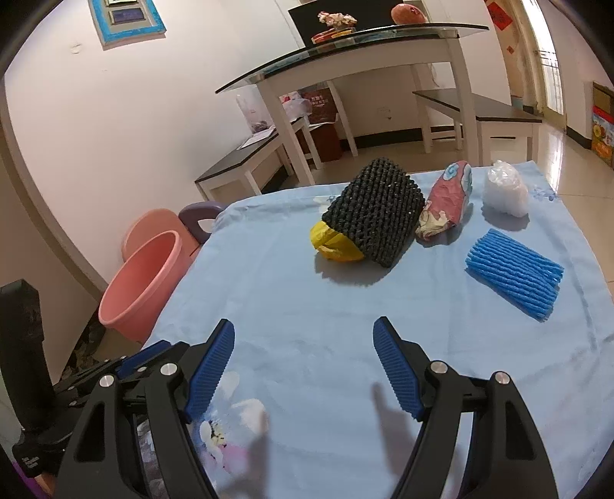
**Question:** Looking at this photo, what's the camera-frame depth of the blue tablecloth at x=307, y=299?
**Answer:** 21.8 cm

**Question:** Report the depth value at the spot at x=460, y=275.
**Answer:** 17.0 cm

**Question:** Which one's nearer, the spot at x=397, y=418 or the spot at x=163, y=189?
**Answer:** the spot at x=397, y=418

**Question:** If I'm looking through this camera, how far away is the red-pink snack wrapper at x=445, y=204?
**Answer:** 19.5 cm

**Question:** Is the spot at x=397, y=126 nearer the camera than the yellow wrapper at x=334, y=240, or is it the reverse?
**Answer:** the yellow wrapper at x=334, y=240

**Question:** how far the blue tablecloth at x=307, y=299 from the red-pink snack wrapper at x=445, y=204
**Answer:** 16.3 cm

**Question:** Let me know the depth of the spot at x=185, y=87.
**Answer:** 89.7 cm

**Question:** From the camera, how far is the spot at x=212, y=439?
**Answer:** 13.9 cm

